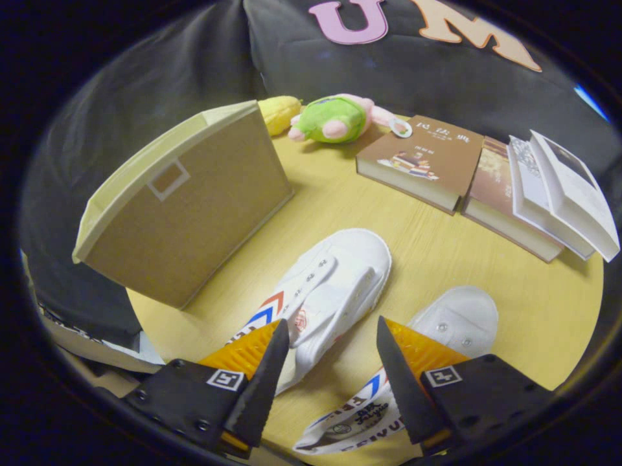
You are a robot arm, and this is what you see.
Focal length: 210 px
Prompt: Which lies at a shorter distance from the camera: the point at (214, 167) or the point at (310, 92)? Answer in a sentence.
Response: Of the two, the point at (214, 167) and the point at (310, 92), the one nearest the camera is the point at (214, 167).

Prompt: what depth is the point at (208, 329) at
In m, please. Answer in a sentence.
Response: From the lens, the point at (208, 329) is about 0.229 m away.

Prompt: depth from camera for the point at (501, 215)
In m, please. Answer in a sentence.
Response: The camera is separated from the point at (501, 215) by 0.190 m.

Prompt: Who's closer to the camera, the point at (212, 252) or the point at (177, 272)? Answer in a sentence.
Response: Of the point at (212, 252) and the point at (177, 272), the lower depth value goes to the point at (177, 272).

Prompt: From the point at (501, 215), how far is the point at (214, 167) (m)? Answer in a sentence.
Response: The distance from the point at (501, 215) to the point at (214, 167) is 0.348 m.

Prompt: I need to know: is the point at (212, 121) over 0.4 m from the camera?
Response: No

